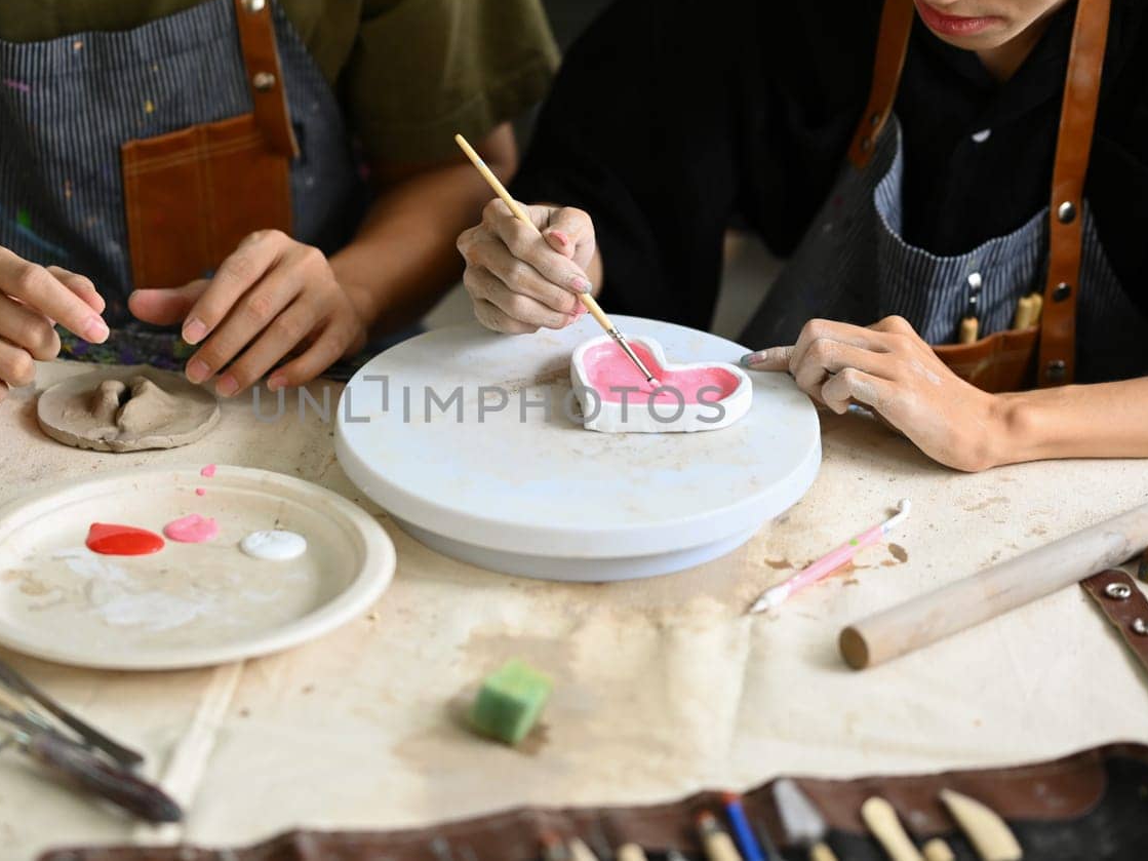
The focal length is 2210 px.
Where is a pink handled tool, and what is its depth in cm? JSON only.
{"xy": [829, 562], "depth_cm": 107.8}
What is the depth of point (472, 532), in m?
1.051
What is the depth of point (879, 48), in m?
1.333
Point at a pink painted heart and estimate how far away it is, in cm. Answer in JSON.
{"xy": [660, 400], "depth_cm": 112.4}
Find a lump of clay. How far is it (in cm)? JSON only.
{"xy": [126, 409], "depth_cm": 118.3}
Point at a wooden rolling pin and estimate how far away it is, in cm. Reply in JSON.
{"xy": [1032, 576], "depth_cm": 105.3}
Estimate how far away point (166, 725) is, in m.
0.973
